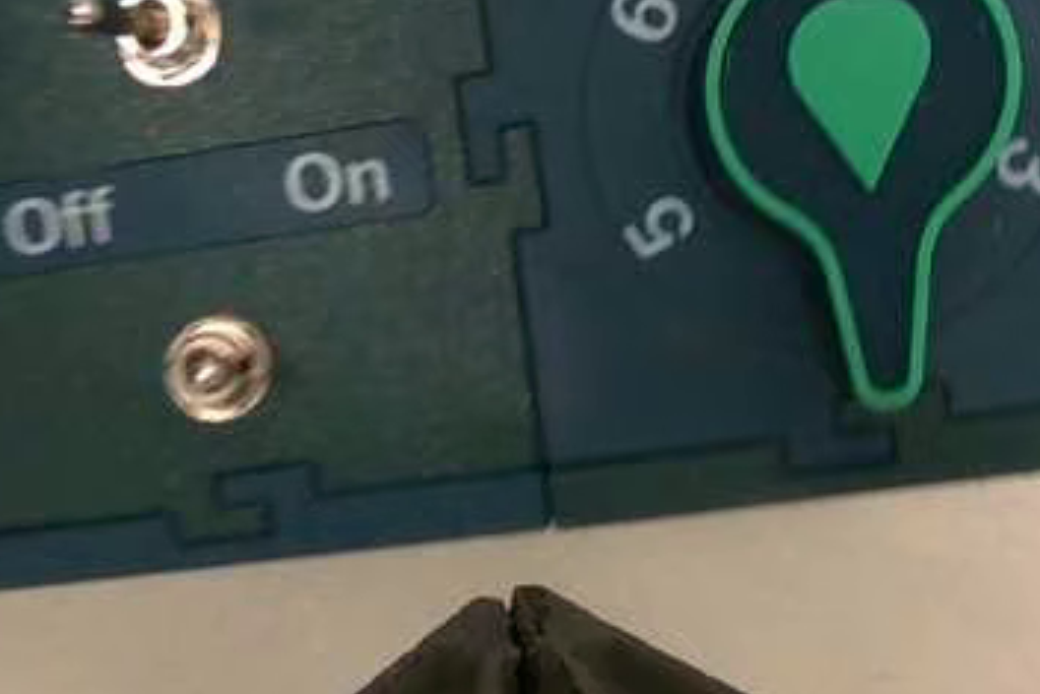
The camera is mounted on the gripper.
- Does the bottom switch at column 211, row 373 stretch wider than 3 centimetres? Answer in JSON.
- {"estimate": false}
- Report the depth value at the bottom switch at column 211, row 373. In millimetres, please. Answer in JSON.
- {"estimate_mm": 202}
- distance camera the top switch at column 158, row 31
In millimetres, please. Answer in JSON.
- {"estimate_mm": 195}
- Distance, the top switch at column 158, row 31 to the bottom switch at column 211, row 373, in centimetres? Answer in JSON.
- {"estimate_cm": 5.4}
